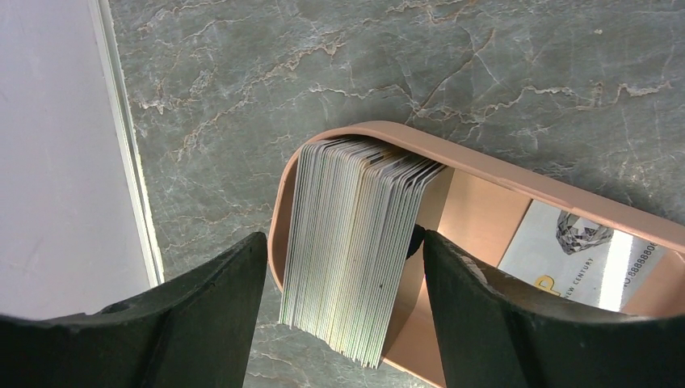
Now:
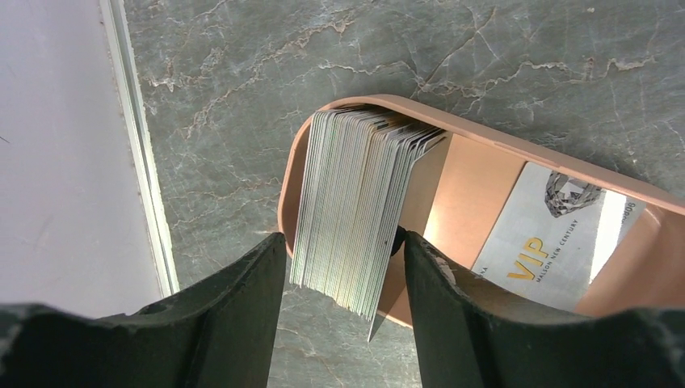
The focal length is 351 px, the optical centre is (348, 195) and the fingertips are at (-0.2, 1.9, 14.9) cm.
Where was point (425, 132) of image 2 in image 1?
[422, 165]
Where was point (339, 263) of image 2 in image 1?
[331, 307]
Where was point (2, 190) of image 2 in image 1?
out of view
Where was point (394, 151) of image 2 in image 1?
[388, 188]
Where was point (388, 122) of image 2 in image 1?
[382, 154]
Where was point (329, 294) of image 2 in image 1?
[322, 338]
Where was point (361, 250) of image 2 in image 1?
[354, 293]
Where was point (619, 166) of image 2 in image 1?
[633, 200]
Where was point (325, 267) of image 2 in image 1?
[316, 311]
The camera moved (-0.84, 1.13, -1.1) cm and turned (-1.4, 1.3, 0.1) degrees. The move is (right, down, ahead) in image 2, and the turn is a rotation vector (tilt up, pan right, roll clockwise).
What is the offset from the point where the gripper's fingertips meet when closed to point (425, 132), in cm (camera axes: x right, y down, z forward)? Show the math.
In image 1: (422, 165)
Lens distortion: small
Without the rotation = (422, 165) rotated by (1.4, -1.3, -0.1) degrees = (414, 156)
Parallax in y = 156 - 132 = 24 px
Pixels from centre = 156 - 195 = -39 px
Depth = (focal length * move down - pixels from centre * move ahead) / parallax = (351 * 1.13 - (-39) * (-1.1)) / 24 = (396.63 - 42.9) / 24 = 353.73 / 24 = 14.7 cm
Right of the camera = (x - centre x) * depth / focal length = (425 - 348) * 14.7 / 351 = 3.2 cm
Down from the camera = (y - centre y) * depth / focal length = (132 - 195) * 14.7 / 351 = -2.6 cm
Offset = (right, down, depth) - fingertips = (3.2, -2.6, 14.7) - (-0.2, 1.9, 14.9) = (3.4, -4.5, -0.2) cm
Between the fingers? no
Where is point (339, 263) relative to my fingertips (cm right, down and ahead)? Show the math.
In image 1: (331, 307)
Lens distortion: small
Without the rotation = (331, 307) rotated by (1.4, -1.3, -0.1) degrees = (323, 298)
Parallax in y = 298 - 263 = 35 px
Pixels from centre = 298 - 195 = 103 px
Depth = (focal length * move down - pixels from centre * move ahead) / parallax = (351 * 1.13 - 103 * (-1.1)) / 35 = (396.63 - (-113.3)) / 35 = 509.93 / 35 = 14.6 cm
Right of the camera = (x - centre x) * depth / focal length = (339 - 348) * 14.6 / 351 = -0.4 cm
Down from the camera = (y - centre y) * depth / focal length = (263 - 195) * 14.6 / 351 = 2.8 cm
Offset = (right, down, depth) - fingertips = (-0.4, 2.8, 14.6) - (-0.2, 1.9, 14.9) = (-0.2, 0.9, -0.3) cm
Between the fingers? yes
